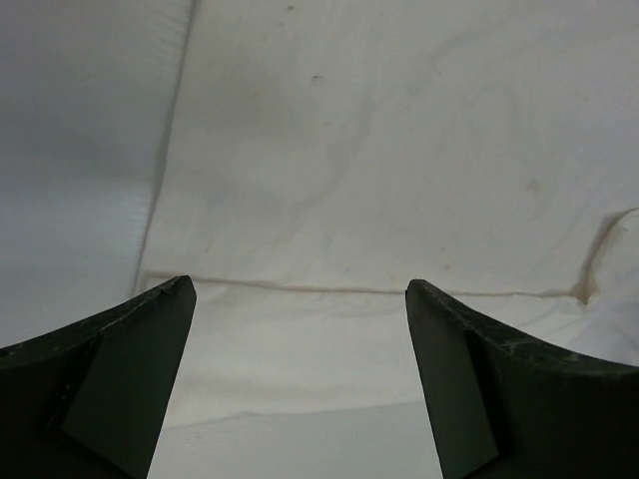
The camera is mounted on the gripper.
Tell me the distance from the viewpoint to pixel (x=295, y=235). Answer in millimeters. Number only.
235
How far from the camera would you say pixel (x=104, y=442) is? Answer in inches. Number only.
3.5
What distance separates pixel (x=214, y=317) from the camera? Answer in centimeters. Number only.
23.8
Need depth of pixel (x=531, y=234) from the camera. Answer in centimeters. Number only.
32.3
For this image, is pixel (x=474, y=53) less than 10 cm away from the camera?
no
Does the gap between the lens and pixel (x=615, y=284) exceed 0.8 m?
no
